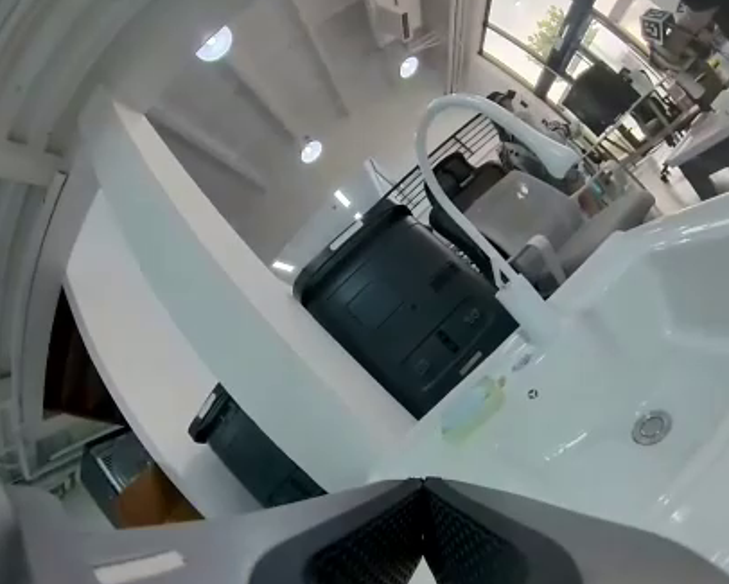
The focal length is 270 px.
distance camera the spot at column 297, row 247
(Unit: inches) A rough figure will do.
234 in.
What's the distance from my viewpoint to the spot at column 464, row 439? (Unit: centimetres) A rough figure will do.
35 cm.
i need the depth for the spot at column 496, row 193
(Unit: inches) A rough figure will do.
46 in.
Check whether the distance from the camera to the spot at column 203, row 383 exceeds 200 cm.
No.
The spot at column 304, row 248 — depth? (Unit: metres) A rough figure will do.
5.95 m.
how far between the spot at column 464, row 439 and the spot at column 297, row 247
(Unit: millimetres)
5926 mm.
